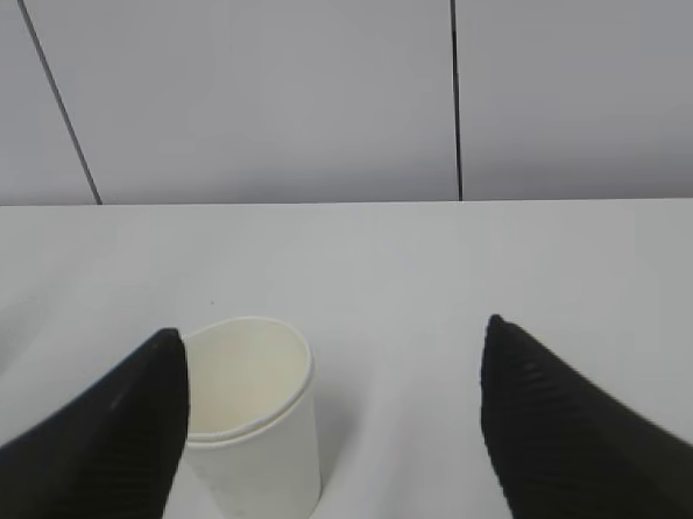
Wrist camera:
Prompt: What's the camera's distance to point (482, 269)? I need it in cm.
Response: The image puts point (482, 269) at a depth of 44.3 cm.

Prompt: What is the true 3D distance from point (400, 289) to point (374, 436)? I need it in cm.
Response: As the crow flies, point (400, 289) to point (374, 436) is 13.6 cm.

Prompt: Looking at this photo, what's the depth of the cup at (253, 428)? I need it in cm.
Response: Seen from the camera, the cup at (253, 428) lies at a depth of 23.3 cm.

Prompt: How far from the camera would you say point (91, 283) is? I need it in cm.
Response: Judging by eye, point (91, 283) is 50.4 cm from the camera.

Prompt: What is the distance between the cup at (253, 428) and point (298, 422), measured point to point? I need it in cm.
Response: The straight-line distance between the cup at (253, 428) and point (298, 422) is 2.6 cm.

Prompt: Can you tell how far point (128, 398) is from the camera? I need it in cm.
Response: In this image, the depth of point (128, 398) is roughly 8.8 cm.

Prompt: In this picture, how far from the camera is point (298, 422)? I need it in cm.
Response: From where the picture was taken, point (298, 422) is about 25.2 cm away.

